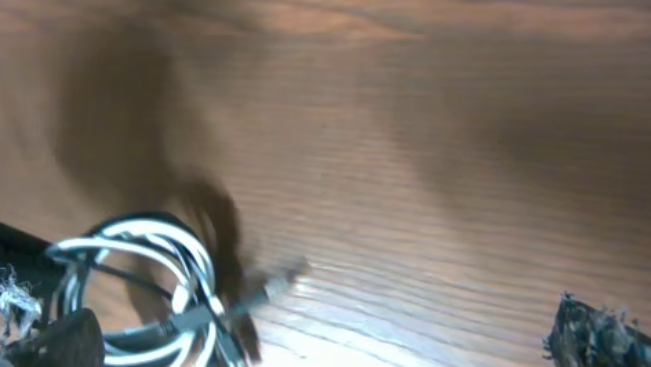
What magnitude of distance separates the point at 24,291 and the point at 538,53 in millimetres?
258

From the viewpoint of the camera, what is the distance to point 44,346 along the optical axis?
0.075 meters

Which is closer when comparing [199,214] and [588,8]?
[588,8]

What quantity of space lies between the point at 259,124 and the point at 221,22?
0.072 meters

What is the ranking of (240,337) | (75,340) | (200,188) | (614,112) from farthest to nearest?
(200,188), (240,337), (614,112), (75,340)

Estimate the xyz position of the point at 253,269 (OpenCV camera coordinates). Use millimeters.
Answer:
(-40, 47, 243)

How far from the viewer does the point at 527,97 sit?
0.209m

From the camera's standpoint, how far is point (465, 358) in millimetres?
202

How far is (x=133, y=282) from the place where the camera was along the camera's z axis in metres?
0.267

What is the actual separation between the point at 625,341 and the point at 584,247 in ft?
0.436

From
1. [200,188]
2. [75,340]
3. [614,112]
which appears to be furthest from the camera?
[200,188]

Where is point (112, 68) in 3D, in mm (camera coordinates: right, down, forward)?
(-142, -77, 297)

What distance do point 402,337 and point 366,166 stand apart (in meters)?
0.085

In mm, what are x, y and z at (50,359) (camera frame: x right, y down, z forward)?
(-48, 30, 75)

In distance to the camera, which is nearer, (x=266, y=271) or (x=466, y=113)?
(x=466, y=113)

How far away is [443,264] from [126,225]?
0.501 feet

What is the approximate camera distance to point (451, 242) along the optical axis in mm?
211

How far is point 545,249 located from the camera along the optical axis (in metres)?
0.198

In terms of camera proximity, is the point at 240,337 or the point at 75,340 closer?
the point at 75,340

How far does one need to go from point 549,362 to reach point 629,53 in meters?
0.139

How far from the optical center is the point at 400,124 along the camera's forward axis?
0.227m

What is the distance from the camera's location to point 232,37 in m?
0.268

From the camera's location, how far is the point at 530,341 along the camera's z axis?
195 mm
